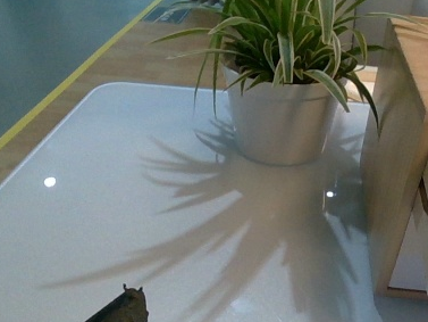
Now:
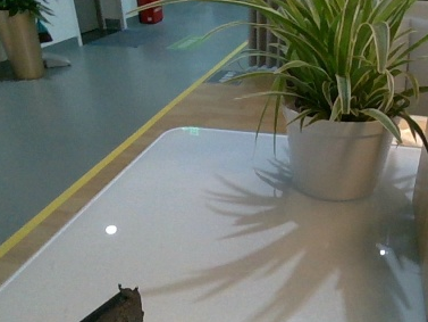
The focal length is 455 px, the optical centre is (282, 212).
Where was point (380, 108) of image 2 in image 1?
[326, 70]
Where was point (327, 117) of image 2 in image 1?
[270, 80]
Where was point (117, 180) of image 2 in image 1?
[42, 146]
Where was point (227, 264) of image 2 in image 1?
[168, 241]
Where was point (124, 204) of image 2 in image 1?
[51, 174]
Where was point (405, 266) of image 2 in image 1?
[352, 236]
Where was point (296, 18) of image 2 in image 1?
out of view
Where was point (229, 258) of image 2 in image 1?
[170, 235]
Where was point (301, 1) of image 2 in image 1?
out of view
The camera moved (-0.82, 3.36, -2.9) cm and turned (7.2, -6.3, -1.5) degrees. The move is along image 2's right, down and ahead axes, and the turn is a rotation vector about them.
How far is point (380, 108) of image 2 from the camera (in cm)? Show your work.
In image 1: (326, 70)
Lens distortion: small
With the camera's turn undone = (326, 70) rotated by (-7.2, 6.3, 1.5) degrees = (378, 131)
Disparity in y = 131 - 108 = 23 px
Pixels from centre = 131 - 212 = -81 px
Depth = (focal length · move down - pixels from centre · move ahead) / disparity = (455 · 3.36 - (-81) · (-2.9)) / 23 = (1528.8 - 234.9) / 23 = 1293.9 / 23 = 56.3 cm
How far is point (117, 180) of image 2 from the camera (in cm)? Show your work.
In image 1: (42, 146)
Lens distortion: small
With the camera's turn undone = (42, 146) rotated by (-7.2, 6.3, 1.5) degrees = (106, 200)
Disparity in y = 200 - 180 = 20 px
Pixels from centre = 200 - 212 = -12 px
Depth = (focal length · move down - pixels from centre · move ahead) / disparity = (455 · 3.36 - (-12) · (-2.9)) / 20 = (1528.8 - 34.8) / 20 = 1494 / 20 = 74.7 cm
